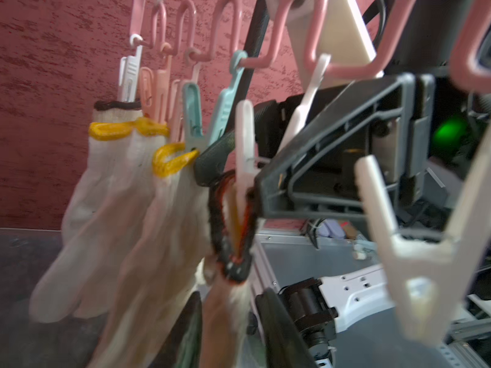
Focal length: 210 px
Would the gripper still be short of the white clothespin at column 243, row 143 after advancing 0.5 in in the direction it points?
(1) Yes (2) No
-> 1
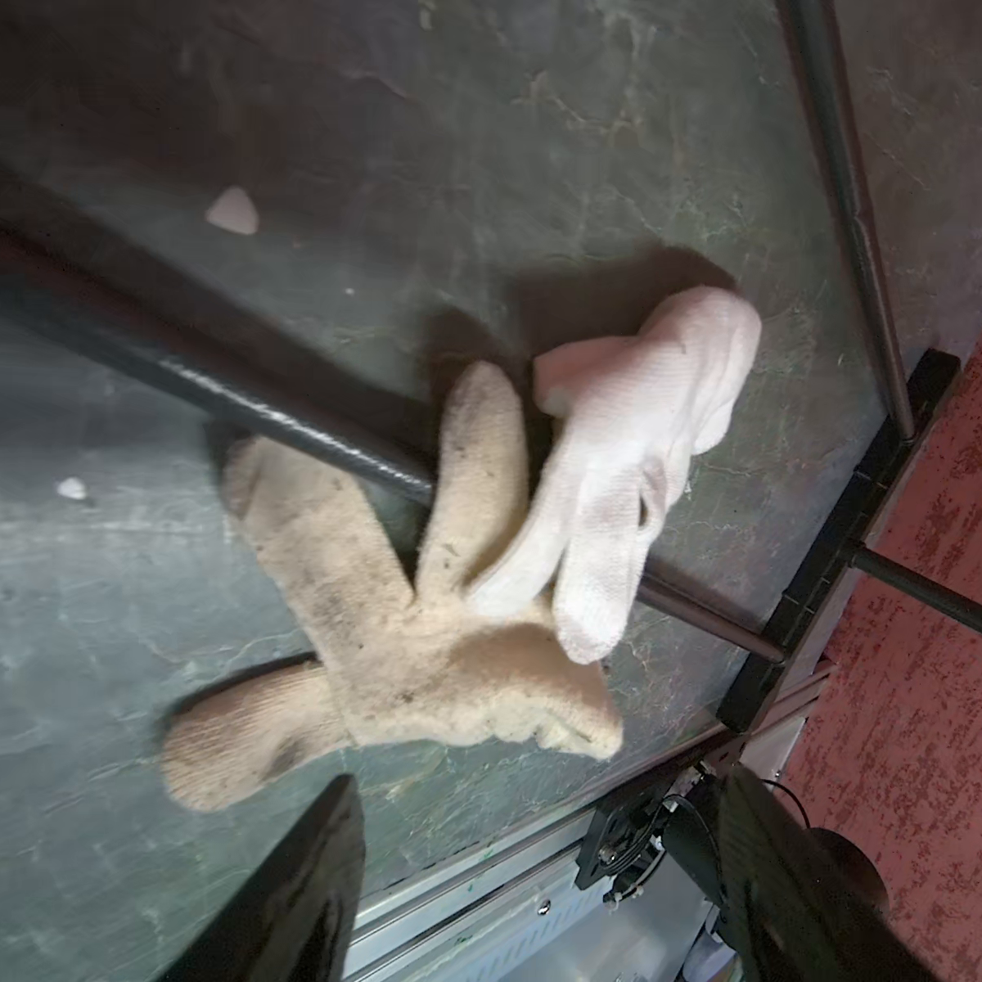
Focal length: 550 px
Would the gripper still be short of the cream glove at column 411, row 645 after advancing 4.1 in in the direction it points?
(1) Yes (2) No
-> 2
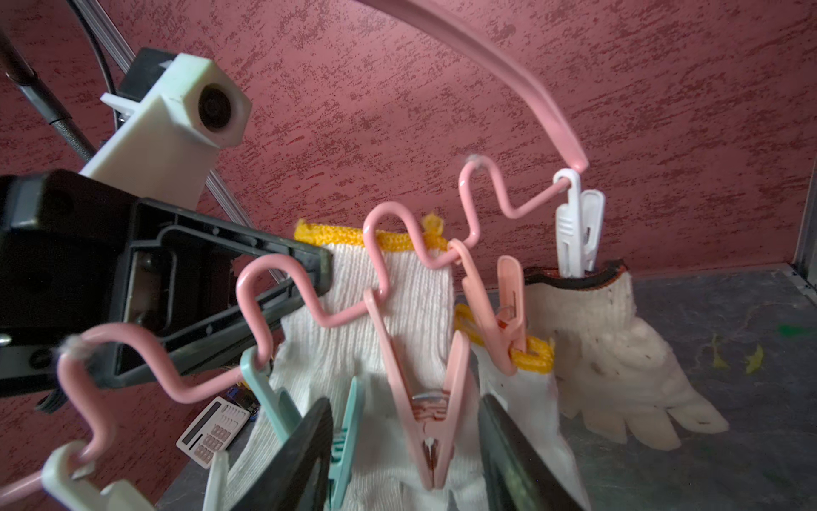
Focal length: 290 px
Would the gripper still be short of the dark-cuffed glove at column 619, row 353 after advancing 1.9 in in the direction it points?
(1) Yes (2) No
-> 1
